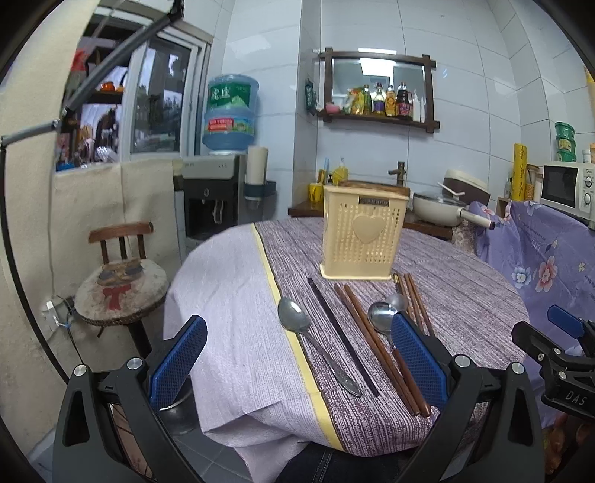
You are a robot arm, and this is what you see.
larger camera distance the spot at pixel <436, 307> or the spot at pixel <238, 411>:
the spot at pixel <436, 307>
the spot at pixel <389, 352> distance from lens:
0.225 metres
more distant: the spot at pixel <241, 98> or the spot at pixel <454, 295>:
the spot at pixel <241, 98>
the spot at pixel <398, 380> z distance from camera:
0.183 metres
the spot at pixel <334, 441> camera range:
0.132 metres
